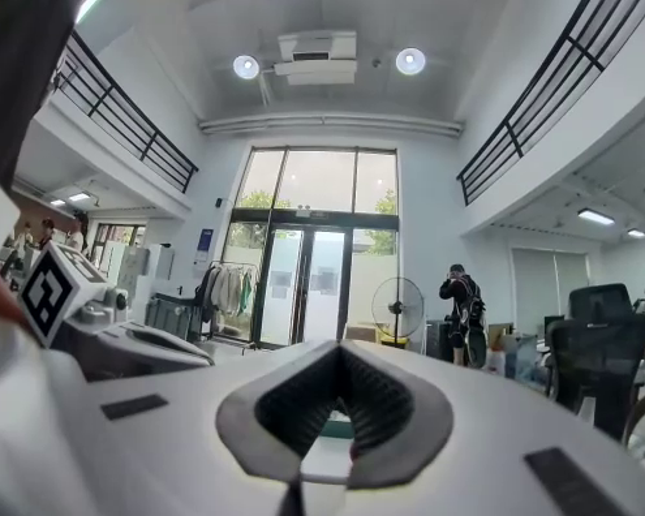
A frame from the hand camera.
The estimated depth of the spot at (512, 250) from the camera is 3.15 metres.
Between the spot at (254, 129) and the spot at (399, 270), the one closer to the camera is the spot at (399, 270).
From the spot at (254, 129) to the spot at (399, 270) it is 4.53 metres.
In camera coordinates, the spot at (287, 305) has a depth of 3.70 metres.
